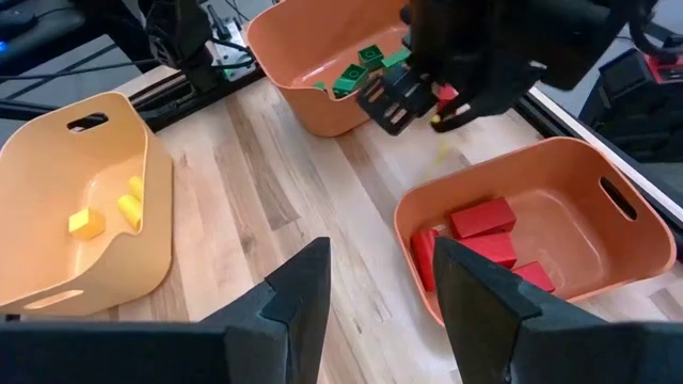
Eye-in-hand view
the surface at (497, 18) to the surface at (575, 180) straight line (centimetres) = 22.6
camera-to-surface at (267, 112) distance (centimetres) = 55.8
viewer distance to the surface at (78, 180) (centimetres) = 54.0
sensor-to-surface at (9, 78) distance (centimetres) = 70.4
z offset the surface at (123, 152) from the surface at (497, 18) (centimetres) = 34.9
